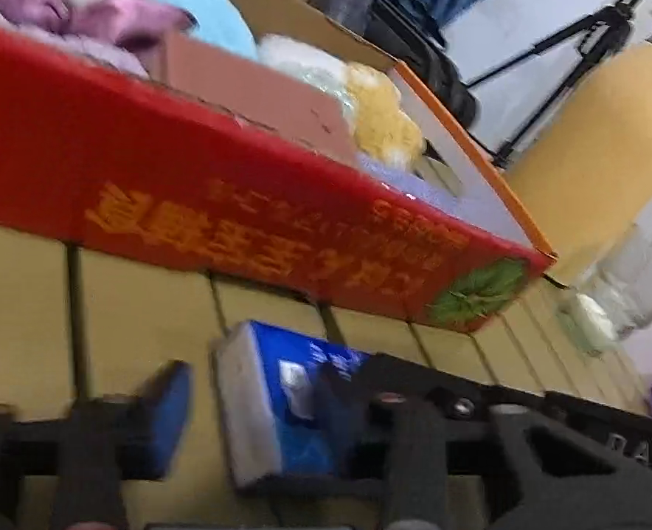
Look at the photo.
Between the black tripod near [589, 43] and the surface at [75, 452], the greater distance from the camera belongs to the black tripod near [589, 43].
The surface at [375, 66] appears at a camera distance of 41.4 centimeters.
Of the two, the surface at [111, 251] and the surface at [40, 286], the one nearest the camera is the surface at [40, 286].
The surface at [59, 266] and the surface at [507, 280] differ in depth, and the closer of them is the surface at [59, 266].
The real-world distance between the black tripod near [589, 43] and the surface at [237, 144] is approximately 104.7 centimeters.
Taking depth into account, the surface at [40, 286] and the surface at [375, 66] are 33.2 centimeters apart.
